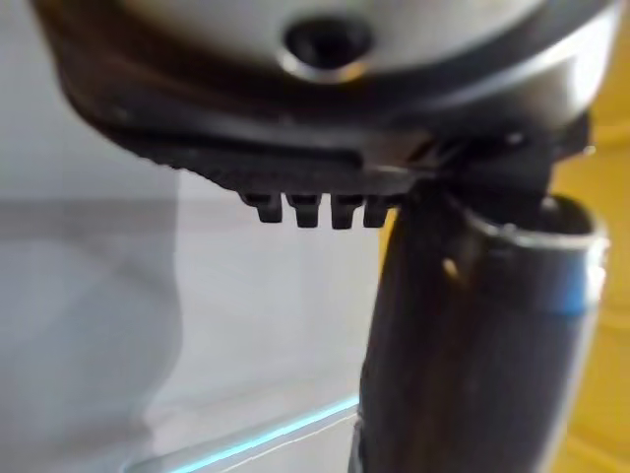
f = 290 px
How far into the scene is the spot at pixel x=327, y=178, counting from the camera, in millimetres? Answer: 54 millimetres.
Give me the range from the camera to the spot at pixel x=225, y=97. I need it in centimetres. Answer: 4.2 centimetres.
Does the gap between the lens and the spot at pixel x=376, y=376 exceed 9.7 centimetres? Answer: No.
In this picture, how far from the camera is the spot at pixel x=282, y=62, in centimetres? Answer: 4.0 centimetres.
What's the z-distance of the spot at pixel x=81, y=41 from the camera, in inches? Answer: 1.4 inches.
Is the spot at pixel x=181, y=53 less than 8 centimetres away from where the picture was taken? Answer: Yes.
